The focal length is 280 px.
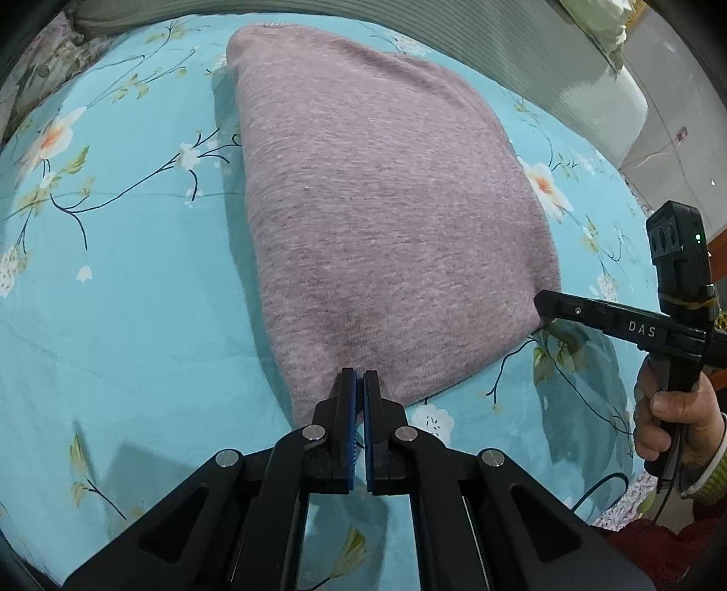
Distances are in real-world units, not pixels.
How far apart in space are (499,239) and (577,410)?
16.5cm

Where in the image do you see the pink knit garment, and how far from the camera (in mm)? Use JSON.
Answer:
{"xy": [386, 218], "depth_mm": 132}

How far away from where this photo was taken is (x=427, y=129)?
16.6cm

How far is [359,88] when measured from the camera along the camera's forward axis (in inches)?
6.16

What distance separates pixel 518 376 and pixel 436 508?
0.155m

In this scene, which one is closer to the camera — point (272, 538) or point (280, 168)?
point (272, 538)

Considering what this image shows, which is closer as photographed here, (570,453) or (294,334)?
(294,334)

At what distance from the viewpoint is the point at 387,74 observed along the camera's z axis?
0.179 m

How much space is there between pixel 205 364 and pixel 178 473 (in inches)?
2.15

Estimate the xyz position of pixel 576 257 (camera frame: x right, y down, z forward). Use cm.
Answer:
(24.7, -5.4, 24.3)

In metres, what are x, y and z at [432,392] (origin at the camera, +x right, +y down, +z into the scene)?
(0.039, 0.046, 0.139)

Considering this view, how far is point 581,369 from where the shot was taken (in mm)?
190

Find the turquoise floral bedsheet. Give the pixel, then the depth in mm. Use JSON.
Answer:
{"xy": [127, 282], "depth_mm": 112}

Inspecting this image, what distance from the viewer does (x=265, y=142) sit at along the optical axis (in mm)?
118

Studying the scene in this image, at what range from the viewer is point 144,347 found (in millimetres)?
106

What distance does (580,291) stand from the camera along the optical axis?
0.732 feet

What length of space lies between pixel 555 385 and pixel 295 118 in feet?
0.850

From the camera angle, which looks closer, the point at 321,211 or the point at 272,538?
the point at 272,538

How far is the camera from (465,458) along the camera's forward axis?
0.069 m
